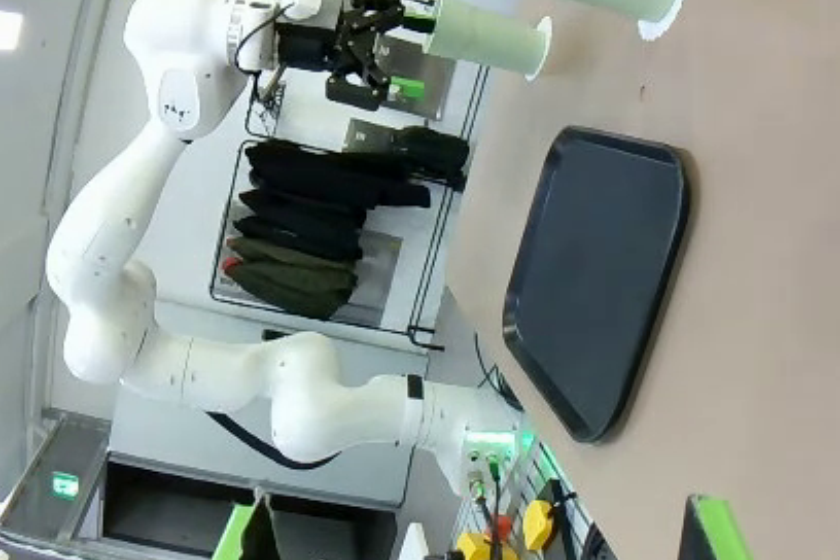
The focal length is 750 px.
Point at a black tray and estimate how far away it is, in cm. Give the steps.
Pixel: (606, 225)
Edges: (552, 408), (631, 138)
Size in pixels = √((631 - 552)² + (408 - 138)²) = 281 px
Physical size ≈ 26.7 cm
Distance = focal length × physical size / size in pixels = 750 × 26.7 / 281 = 71.3 cm
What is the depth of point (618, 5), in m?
0.661
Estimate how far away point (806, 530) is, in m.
0.370
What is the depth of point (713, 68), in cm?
55.6
